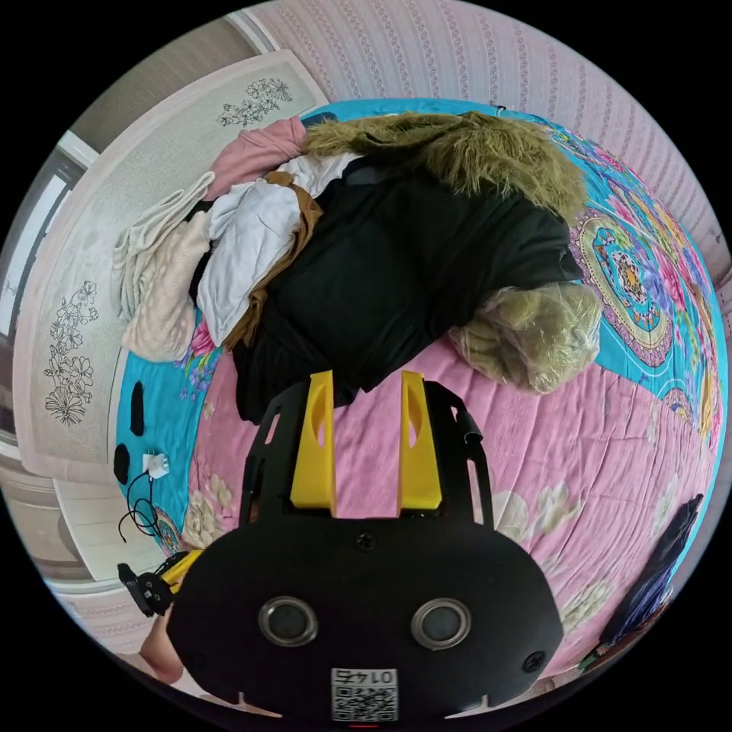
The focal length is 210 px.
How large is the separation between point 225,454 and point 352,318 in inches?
11.85

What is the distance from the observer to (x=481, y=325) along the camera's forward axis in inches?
8.03

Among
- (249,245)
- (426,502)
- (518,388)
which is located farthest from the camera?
(249,245)

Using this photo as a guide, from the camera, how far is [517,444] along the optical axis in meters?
0.208

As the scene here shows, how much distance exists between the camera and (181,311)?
336mm

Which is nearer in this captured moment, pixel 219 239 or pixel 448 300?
pixel 448 300

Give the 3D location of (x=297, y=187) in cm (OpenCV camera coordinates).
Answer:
(-10.8, -29.2, 24.9)

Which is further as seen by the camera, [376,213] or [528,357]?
[376,213]

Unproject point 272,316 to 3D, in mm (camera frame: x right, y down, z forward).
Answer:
(-114, -69, 240)

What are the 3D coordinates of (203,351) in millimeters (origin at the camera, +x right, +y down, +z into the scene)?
(-333, -45, 360)

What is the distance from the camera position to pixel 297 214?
0.231 m

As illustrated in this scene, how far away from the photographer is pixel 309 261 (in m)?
0.228

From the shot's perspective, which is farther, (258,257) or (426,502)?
(258,257)

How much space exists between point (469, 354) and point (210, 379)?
422mm

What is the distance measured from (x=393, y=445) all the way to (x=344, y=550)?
0.204 m

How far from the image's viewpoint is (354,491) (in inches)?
9.19

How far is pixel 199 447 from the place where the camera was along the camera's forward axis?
316 mm

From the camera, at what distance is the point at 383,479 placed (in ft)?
0.757

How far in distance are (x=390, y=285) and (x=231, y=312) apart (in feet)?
0.722

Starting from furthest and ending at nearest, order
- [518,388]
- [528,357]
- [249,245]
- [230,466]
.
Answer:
[230,466] → [249,245] → [518,388] → [528,357]

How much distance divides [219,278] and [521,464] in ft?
1.548

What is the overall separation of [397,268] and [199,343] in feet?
1.380

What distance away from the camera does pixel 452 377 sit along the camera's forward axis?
24.0 cm
